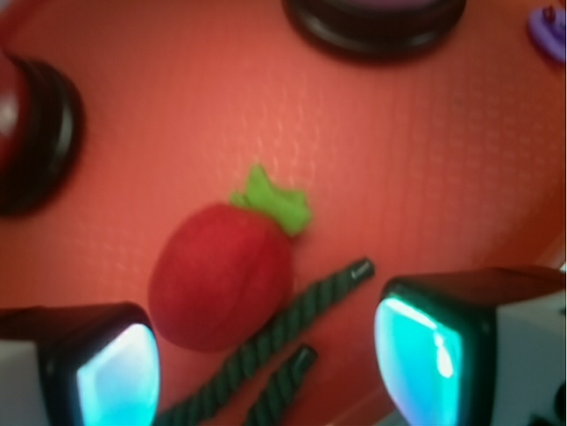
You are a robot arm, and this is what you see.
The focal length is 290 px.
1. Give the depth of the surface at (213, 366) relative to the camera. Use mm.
124
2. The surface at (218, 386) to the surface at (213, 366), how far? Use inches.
0.3
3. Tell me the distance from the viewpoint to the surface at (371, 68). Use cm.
12.7
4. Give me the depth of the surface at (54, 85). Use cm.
12.9
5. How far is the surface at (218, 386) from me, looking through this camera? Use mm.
119
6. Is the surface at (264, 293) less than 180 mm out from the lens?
Yes.
